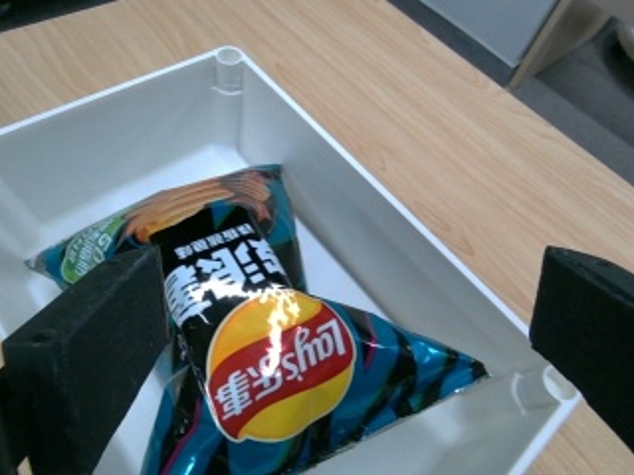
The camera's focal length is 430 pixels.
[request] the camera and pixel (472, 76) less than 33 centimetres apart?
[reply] No.
